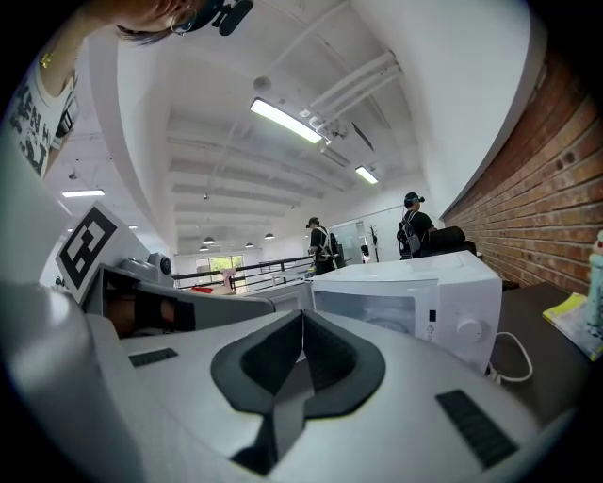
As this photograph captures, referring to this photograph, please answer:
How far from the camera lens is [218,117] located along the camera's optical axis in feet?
5.23

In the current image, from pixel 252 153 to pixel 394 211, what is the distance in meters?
4.15

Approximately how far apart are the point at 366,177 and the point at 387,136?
1258mm

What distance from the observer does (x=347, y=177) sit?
14.266ft

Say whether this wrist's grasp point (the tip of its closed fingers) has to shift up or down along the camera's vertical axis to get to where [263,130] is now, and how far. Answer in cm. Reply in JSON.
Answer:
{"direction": "up", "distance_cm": 200.3}

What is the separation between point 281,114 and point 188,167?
8.251 ft

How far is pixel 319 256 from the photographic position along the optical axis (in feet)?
7.18

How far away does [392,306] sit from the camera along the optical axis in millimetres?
463

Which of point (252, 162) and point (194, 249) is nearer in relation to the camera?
point (252, 162)

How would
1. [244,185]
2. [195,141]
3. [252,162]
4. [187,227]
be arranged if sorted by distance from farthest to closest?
1. [187,227]
2. [244,185]
3. [252,162]
4. [195,141]

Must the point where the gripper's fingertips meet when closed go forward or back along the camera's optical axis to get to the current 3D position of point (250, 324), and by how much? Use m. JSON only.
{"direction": "back", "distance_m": 0.033}

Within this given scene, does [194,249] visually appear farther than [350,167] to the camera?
Yes

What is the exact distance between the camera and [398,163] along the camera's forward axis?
3178 mm

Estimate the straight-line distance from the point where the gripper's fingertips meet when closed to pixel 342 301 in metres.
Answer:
0.46

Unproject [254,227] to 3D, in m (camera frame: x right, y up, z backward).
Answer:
(-1.953, 0.467, -5.479)

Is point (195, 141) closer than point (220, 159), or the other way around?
point (195, 141)

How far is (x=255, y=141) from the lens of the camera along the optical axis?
2.33 metres

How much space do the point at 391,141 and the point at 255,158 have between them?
2.94m

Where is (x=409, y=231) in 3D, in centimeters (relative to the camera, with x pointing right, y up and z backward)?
(124.4, 9.3, -144.7)

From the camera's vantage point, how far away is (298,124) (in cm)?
163.2

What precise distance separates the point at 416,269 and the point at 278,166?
351.5 centimetres

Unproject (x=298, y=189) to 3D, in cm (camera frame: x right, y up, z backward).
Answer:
(-18.8, 169.6, -461.8)

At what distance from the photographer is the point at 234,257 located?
5.09m

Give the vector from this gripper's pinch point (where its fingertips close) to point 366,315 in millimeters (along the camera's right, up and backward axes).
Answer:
(253, -248, -390)

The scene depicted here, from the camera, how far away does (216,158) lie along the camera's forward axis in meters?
2.56

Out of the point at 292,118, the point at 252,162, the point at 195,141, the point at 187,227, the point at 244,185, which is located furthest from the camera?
the point at 187,227

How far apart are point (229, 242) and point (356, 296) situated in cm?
560.0
